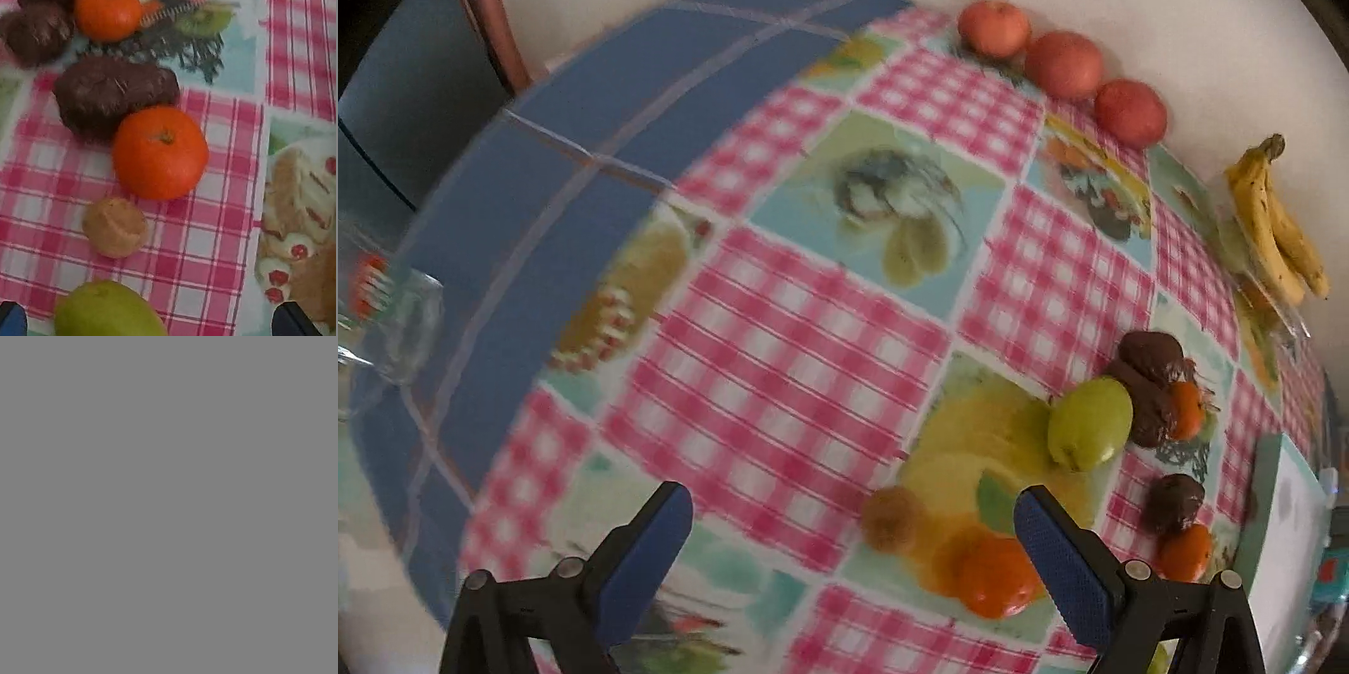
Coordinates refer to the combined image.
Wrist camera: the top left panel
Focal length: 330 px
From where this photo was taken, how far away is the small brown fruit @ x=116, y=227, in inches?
4.8 in

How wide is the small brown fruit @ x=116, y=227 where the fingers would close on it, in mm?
24 mm

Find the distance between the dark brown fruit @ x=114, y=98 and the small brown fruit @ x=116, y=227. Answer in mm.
52 mm

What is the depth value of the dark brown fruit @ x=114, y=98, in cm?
12.8 cm

